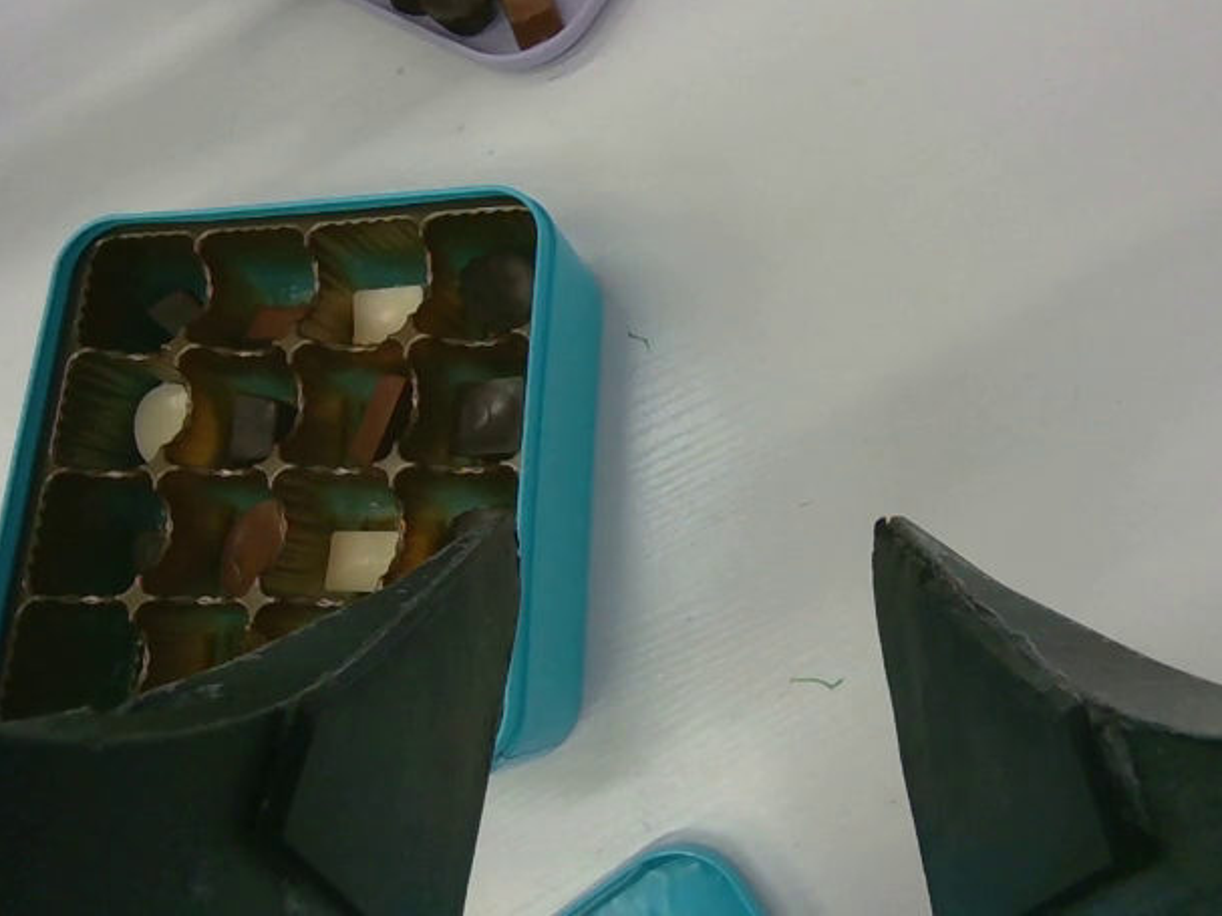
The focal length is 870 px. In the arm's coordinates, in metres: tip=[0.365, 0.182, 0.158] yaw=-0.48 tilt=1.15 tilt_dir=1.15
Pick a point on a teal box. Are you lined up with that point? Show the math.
Teal box: pixel (121, 518)
Spot straight below the gripper: (761, 599)
Gap right in the picture ≈ -0.220 m
Gap up in the picture ≈ 0.028 m
Picture right, in the arm's axes = (cos(yaw), sin(yaw)) = (cos(-0.48), sin(-0.48)) = (0.887, -0.462)
Picture up, in the arm's axes = (-sin(yaw), cos(yaw)) = (0.462, 0.887)
Move = gap right × picture right + gap up × picture up = -0.220 × (0.887, -0.462) + 0.028 × (0.462, 0.887) = (-0.182, 0.126) m
New position = tip + move = (0.365, 0.182) + (-0.182, 0.126) = (0.183, 0.308) m
Length of the move = √((-0.182)² + 0.126²) = 0.221 m
Lined up (within 0.02 m)? 0.221 ≥ 0.02, so no
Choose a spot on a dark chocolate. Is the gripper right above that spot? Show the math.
Dark chocolate: pixel (490, 401)
Spot straight below the gripper: (761, 599)
Gap right in the picture ≈ -0.086 m
Gap up in the picture ≈ 0.063 m
Picture right, in the arm's axes = (cos(yaw), sin(yaw)) = (cos(-0.48), sin(-0.48)) = (0.887, -0.462)
Picture up, in the arm's axes = (-sin(yaw), cos(yaw)) = (0.462, 0.887)
Move = gap right × picture right + gap up × picture up = -0.086 × (0.887, -0.462) + 0.063 × (0.462, 0.887) = (-0.047, 0.096) m
New position = tip + move = (0.365, 0.182) + (-0.047, 0.096) = (0.318, 0.278) m
Length of the move = √((-0.047)² + 0.096²) = 0.107 m
Lined up (within 0.02 m)? 0.107 ≥ 0.02, so no
